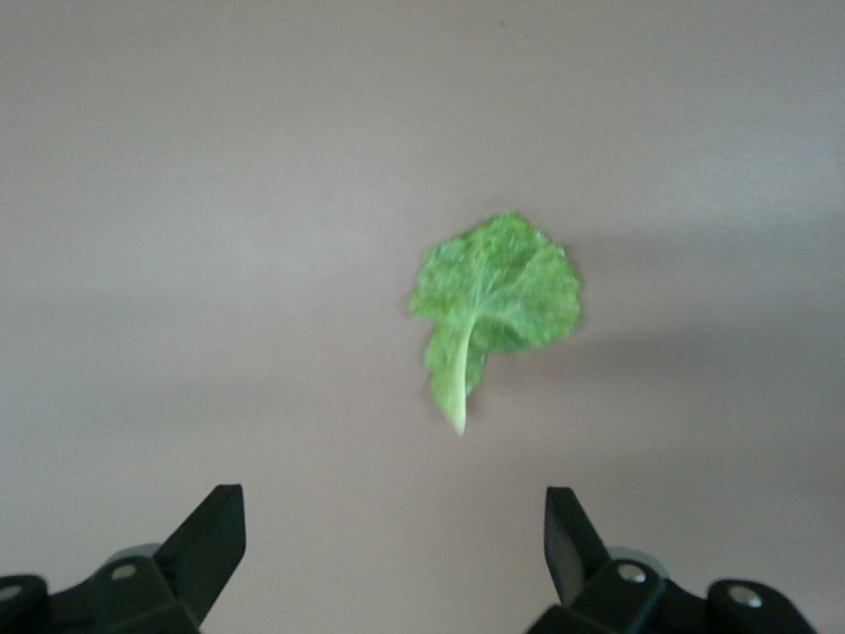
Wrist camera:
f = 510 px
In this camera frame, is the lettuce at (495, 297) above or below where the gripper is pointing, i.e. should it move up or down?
Should be up.

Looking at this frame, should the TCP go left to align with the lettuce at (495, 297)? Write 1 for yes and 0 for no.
0

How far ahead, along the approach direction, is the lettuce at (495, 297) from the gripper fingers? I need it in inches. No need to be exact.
10 inches more.

